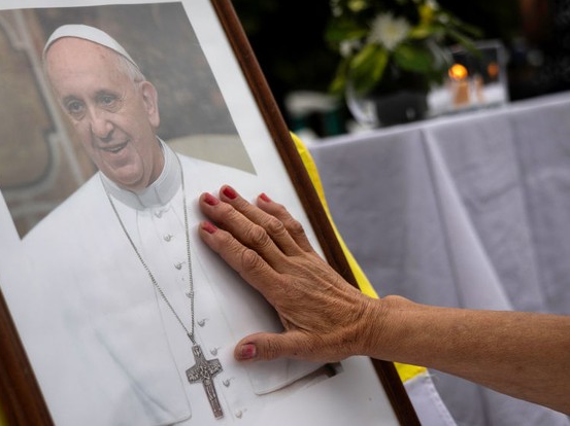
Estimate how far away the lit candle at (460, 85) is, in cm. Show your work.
Edge pixels: (457, 63), (462, 106)
Physical size ≈ 6.0 cm
Apparent size = √((462 − 457)² + (106 − 63)²) = 43 px
Focal length ≈ 2580 px
Distance from the camera = focal length × physical size / apparent size = 2580 × 6.0 / 43 = 360.0 cm
